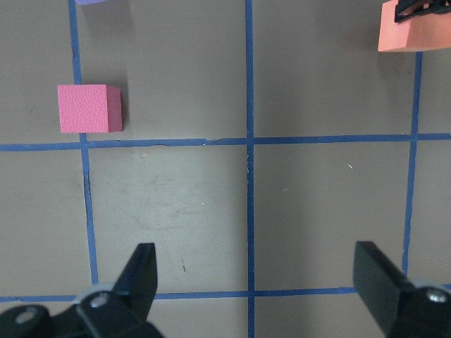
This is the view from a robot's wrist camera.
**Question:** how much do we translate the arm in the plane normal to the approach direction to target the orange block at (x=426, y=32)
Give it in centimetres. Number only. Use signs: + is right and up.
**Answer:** (21.2, 14.8)

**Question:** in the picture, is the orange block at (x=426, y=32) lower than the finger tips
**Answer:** Nope

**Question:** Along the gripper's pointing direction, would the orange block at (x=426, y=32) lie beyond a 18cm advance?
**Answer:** Yep

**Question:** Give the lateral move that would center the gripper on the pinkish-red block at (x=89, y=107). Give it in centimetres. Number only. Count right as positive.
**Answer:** -19.3

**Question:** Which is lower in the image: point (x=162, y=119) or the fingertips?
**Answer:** The fingertips

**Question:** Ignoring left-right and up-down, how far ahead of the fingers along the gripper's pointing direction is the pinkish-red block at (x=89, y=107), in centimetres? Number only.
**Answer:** 26.3

